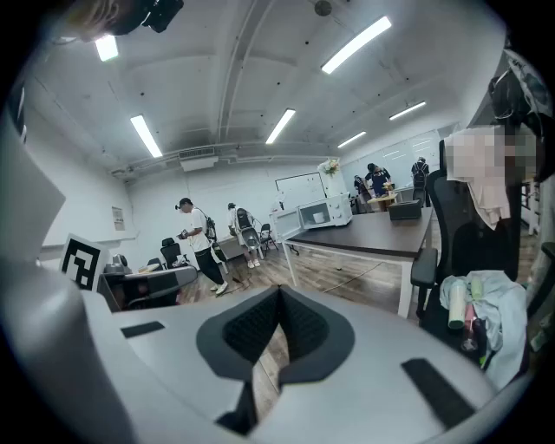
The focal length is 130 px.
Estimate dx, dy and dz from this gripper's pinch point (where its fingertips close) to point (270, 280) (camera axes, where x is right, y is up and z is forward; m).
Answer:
(-0.147, -0.930, 1.963)

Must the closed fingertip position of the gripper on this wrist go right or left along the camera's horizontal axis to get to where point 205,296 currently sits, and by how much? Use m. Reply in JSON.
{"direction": "left", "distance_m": 1.372}

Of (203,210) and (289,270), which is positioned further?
(203,210)

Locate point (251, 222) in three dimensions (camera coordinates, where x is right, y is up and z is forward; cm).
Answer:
(-60.7, -2.0, 268.2)

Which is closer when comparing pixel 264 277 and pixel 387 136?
pixel 264 277

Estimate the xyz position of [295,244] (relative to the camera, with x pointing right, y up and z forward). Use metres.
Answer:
(0.136, -0.205, 1.170)

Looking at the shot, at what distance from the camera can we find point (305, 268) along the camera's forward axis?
2.158 meters

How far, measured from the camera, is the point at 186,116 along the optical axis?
199.0 cm

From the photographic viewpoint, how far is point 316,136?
192.62 inches

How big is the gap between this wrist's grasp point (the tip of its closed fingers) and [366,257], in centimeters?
63.0

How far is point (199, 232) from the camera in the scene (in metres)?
1.945

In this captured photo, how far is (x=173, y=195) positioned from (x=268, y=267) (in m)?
3.357

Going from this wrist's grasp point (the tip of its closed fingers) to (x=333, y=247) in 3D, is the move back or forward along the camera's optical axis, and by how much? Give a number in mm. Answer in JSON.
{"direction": "forward", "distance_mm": 623}

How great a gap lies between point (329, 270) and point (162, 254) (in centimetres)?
403.0

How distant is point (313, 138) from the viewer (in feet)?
15.924

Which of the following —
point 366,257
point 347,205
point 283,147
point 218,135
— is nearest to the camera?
point 366,257

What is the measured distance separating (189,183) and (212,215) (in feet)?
3.917

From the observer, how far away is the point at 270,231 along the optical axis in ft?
12.445

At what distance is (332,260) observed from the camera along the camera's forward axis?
2.121 metres

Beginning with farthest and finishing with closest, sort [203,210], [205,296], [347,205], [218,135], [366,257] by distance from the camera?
[203,210] → [218,135] → [205,296] → [347,205] → [366,257]

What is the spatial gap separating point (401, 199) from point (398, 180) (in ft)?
4.010

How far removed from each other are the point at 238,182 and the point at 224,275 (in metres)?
2.773

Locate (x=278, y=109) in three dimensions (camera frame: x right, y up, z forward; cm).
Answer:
(-4.1, 308.8, 297.6)

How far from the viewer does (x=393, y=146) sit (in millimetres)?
3628

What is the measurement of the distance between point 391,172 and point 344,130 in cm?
261.0

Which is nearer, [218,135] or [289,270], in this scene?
[289,270]

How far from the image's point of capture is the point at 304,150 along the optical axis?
472.1 centimetres
